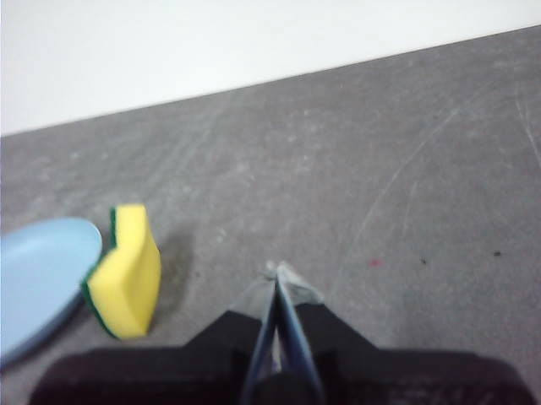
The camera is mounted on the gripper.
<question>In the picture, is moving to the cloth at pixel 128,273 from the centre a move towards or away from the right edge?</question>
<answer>away from</answer>
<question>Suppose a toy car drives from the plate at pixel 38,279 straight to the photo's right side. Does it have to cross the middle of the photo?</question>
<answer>yes</answer>
